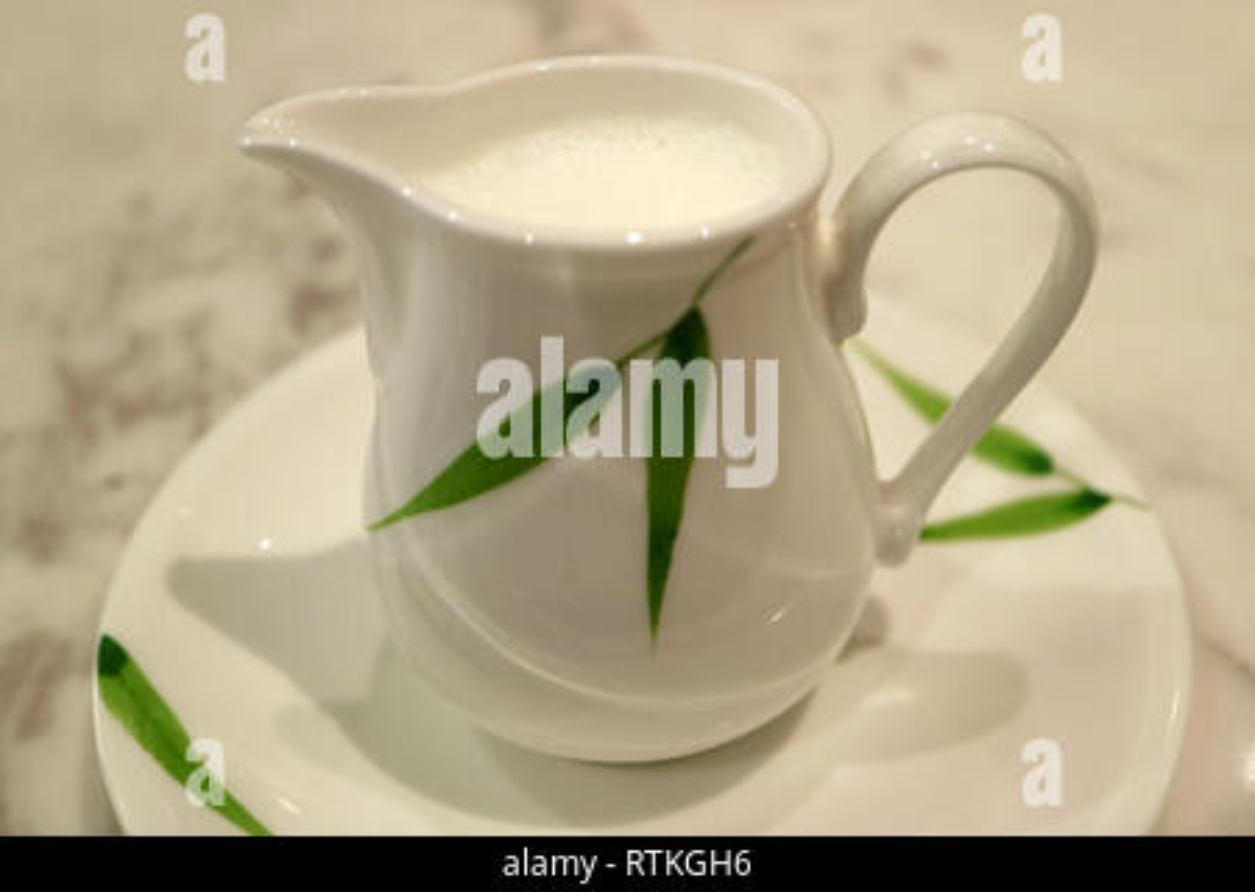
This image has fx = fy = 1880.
Along the camera's viewing axis, the white ceramic saucer is 0.26 m out.
At full length, the white ceramic saucer measures close to 0.16 m.
Based on the photo, the length of the jug handle is estimated at 0.06 m.
